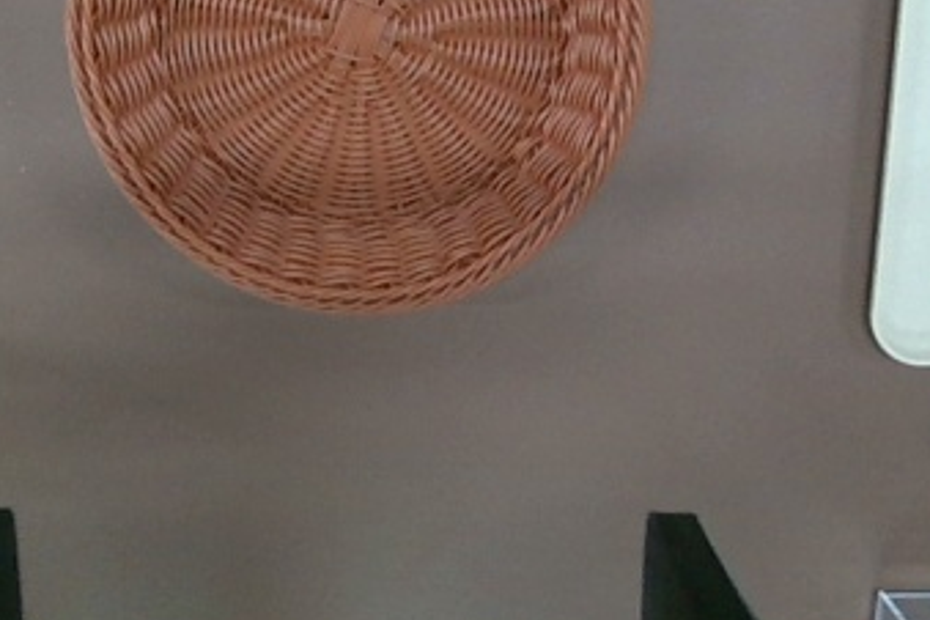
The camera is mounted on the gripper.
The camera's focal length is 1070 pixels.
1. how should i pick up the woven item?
grip it by the braided rim and lift gently so the weave doesn't get bent.
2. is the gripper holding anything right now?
no, nothing
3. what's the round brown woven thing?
a wicker basket
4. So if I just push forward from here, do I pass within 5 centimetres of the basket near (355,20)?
no
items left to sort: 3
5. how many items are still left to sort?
there are 3 items left to sort.
